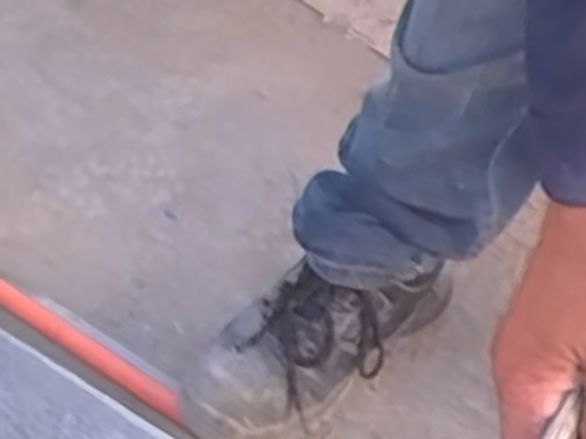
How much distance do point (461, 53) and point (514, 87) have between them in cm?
4.7

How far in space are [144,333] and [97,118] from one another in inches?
12.38

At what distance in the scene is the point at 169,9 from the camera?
119.3 cm

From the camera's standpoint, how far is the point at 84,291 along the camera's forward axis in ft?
2.771

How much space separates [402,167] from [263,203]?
0.300 meters

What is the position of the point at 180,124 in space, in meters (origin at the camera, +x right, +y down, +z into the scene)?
(-0.130, -0.109, 1.042)

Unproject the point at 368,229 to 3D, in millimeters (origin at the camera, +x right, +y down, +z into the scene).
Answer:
(56, 8, 709)

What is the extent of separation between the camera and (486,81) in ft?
2.108

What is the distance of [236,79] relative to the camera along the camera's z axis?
1103 mm

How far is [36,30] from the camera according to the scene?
1167 mm

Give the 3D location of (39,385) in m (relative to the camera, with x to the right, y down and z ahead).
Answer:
(-0.132, 0.087, 0.463)

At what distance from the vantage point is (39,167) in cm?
95.0

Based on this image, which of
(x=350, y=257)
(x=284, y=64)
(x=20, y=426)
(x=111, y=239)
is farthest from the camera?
(x=284, y=64)

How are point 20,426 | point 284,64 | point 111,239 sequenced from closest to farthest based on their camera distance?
point 20,426 < point 111,239 < point 284,64

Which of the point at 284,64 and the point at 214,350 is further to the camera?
the point at 284,64

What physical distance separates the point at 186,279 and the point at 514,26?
417 millimetres

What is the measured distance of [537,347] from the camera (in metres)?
0.418

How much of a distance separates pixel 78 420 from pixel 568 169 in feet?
0.852

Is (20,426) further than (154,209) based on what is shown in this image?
No

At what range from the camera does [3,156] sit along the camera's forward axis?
38.35 inches

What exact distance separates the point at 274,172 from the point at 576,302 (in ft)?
2.015

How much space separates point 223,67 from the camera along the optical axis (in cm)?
112.2

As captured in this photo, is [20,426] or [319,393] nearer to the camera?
[20,426]
